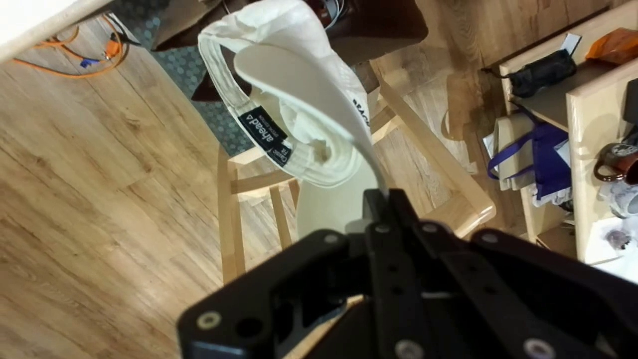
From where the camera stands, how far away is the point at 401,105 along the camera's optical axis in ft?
2.66

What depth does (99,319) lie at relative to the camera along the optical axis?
5.533 ft

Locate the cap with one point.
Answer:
(299,79)

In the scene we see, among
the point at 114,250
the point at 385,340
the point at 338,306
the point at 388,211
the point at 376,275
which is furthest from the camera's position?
the point at 114,250

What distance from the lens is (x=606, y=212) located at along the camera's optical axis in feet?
4.19

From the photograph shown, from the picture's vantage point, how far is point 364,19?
1.947 ft

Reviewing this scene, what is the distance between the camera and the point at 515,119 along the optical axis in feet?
4.33

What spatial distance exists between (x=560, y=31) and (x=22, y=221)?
85.15 inches

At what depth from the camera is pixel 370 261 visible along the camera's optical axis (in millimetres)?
104

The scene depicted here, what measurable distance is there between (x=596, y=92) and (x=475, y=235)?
3.840 feet

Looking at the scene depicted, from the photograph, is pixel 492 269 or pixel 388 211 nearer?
pixel 492 269

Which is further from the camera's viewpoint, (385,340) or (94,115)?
(94,115)

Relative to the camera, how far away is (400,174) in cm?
162.0

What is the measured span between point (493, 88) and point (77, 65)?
1481 mm

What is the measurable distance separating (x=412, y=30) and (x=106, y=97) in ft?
3.69

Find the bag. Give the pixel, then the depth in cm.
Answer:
(389, 30), 48.2 cm

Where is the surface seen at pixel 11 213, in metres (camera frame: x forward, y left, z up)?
(1.351, 1.146, -0.121)

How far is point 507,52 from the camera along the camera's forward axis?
4.600 feet

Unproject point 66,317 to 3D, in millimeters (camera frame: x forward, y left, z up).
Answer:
(1640, 1143, -615)
